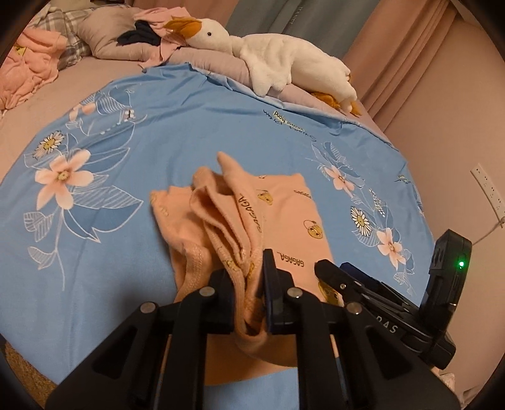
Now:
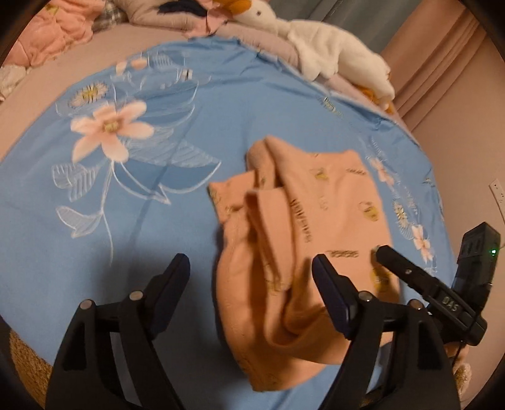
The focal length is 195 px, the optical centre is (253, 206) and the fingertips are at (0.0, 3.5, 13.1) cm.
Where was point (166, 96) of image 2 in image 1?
[106, 140]
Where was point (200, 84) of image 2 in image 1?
[137, 123]
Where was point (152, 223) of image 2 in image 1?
[87, 257]
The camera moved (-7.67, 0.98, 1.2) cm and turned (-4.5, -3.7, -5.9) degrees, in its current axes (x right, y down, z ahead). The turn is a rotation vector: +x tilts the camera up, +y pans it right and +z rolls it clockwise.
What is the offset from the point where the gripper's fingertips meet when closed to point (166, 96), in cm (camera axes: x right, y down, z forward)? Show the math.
In image 1: (106, 140)
Lens distortion: too large to triangulate
Depth ≈ 20.8 cm
Right of the camera ≈ -11.5 cm
Down from the camera ≈ -14.6 cm
From the fingertips = (right, down, depth) − fingertips = (-11.5, -14.6, 20.8) − (0.0, 3.5, 13.1) = (-11.5, -18.1, 7.7) cm
If I closed now, would that point be between the fingertips? no
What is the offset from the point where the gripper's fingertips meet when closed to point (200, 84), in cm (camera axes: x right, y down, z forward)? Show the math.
In image 1: (137, 123)
Lens distortion: too large to triangulate
Depth ≈ 24.5 cm
Right of the camera ≈ -8.0 cm
Down from the camera ≈ -18.7 cm
From the fingertips = (right, down, depth) − fingertips = (-8.0, -18.7, 24.5) − (0.0, 3.5, 13.1) = (-8.0, -22.2, 11.4) cm
If I closed now, would that point be between the fingertips? no
